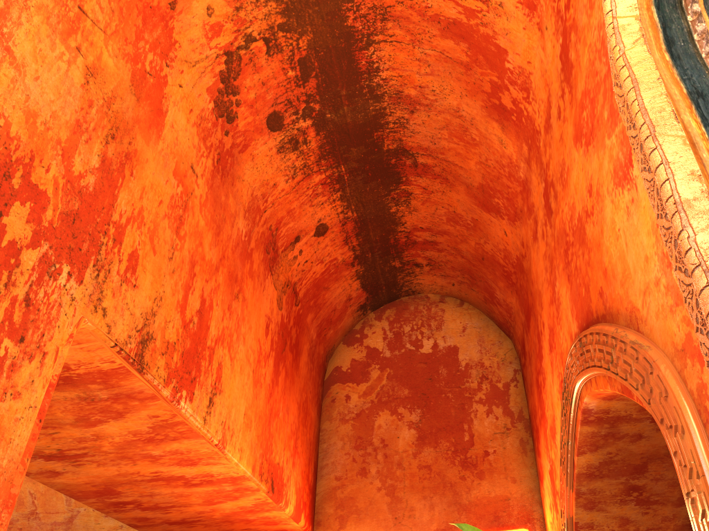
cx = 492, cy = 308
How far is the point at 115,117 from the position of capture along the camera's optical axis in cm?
254

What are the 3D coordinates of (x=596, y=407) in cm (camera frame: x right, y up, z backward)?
(57, -56, -331)

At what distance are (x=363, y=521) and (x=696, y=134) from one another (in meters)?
4.69

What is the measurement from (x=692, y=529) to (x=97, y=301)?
3631mm

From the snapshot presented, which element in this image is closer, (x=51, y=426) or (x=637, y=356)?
(x=637, y=356)

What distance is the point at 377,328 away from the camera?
6.41m

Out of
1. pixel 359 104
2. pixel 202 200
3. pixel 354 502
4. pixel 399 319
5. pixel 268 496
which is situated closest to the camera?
pixel 202 200

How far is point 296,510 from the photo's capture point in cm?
476

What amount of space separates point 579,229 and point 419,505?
11.2 feet

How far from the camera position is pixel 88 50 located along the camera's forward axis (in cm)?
238

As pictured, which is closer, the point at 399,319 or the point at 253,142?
the point at 253,142

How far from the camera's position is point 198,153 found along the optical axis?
3.35 metres

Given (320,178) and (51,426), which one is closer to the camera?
(51,426)

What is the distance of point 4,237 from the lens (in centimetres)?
185

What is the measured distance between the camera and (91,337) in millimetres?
2329

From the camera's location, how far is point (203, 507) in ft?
13.7

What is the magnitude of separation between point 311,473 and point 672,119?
4669mm

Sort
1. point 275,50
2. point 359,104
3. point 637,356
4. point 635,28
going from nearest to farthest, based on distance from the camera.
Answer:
point 635,28, point 637,356, point 275,50, point 359,104

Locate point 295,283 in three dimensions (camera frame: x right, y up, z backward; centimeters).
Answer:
(-173, 21, -507)

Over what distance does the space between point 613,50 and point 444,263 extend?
4.34 m

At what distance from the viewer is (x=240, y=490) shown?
3.99m

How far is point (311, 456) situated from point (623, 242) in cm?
408

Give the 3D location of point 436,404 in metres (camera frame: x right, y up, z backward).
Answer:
(-0.59, -0.98, -5.92)
